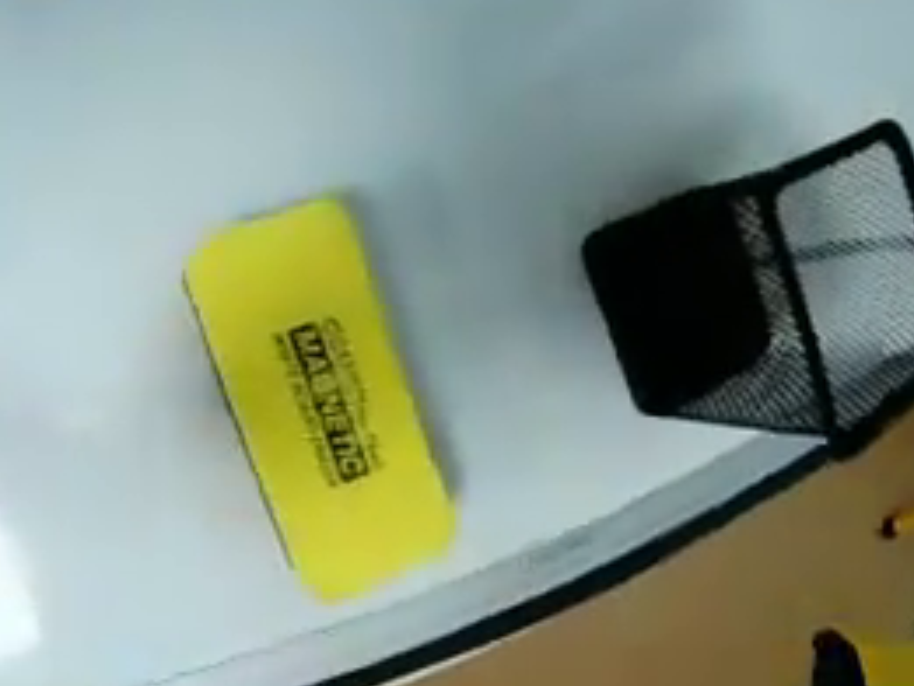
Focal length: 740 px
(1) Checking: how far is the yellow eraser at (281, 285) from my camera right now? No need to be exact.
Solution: 20 cm
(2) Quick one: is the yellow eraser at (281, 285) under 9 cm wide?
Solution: Yep
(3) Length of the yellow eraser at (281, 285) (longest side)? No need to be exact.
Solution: 11 cm
